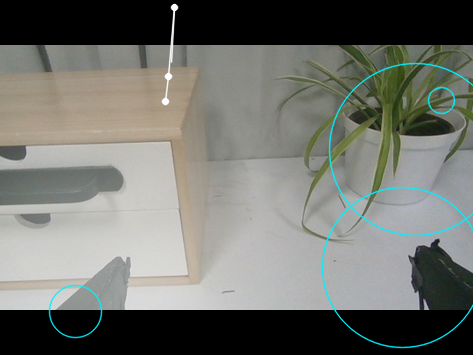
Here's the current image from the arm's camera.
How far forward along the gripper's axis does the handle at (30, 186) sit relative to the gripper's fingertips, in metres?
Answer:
Looks like 0.211 m.
